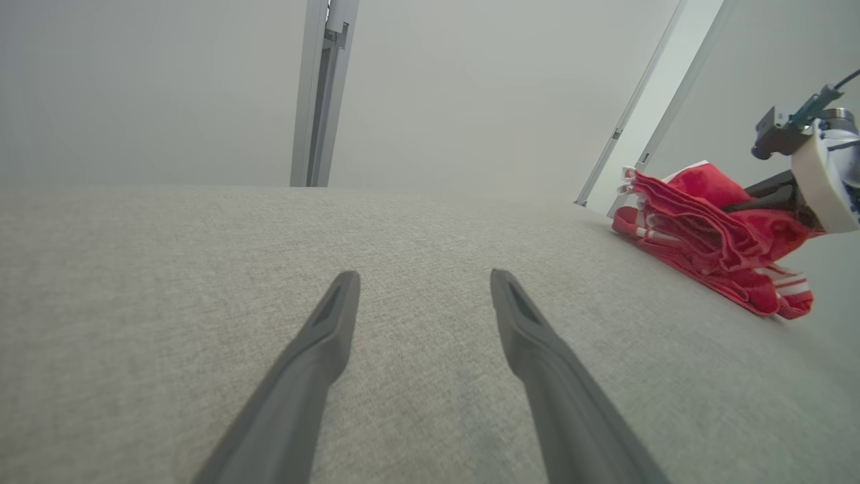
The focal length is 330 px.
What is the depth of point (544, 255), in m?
0.27
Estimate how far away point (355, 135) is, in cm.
58.6
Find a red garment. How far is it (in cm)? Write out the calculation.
Location: (723, 247)
Edge pixels: (695, 279), (746, 193)
Span in pixels = sqrt((746 - 695)**2 + (279 - 193)**2) = 100 px
Real span ~ 9.7 cm
Depth = focal length * real span / span in pixels = 330 * 9.7 / 100 = 32.0 cm
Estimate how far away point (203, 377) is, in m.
0.10
